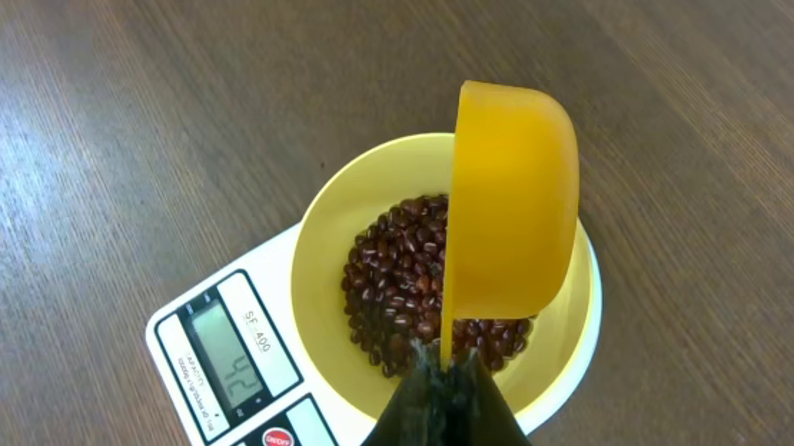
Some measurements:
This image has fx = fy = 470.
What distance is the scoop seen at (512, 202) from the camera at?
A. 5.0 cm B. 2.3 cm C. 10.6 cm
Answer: C.
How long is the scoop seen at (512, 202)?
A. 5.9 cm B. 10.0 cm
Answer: A.
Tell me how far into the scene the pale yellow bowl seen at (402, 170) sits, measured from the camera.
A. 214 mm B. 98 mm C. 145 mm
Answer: A.
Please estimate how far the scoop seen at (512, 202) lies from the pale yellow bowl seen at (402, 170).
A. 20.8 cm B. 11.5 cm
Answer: B.
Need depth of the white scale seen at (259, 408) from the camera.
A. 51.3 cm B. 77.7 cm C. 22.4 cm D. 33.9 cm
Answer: C.
